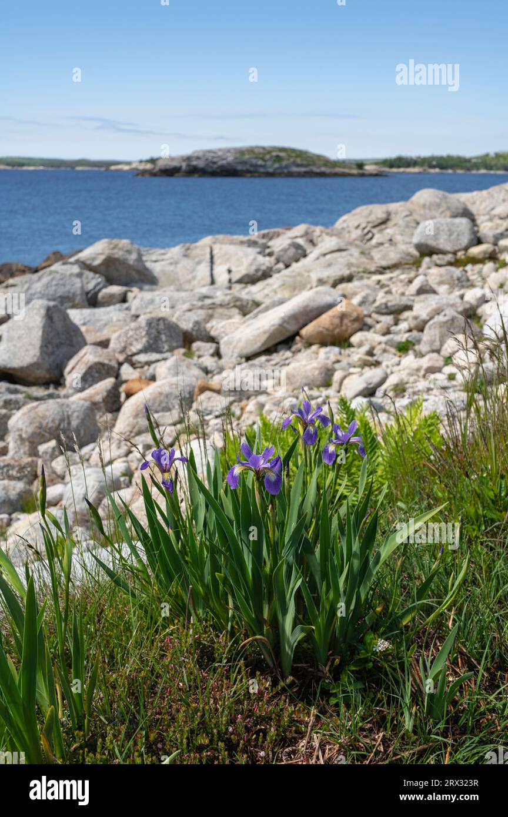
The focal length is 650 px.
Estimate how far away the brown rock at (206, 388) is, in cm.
725.8
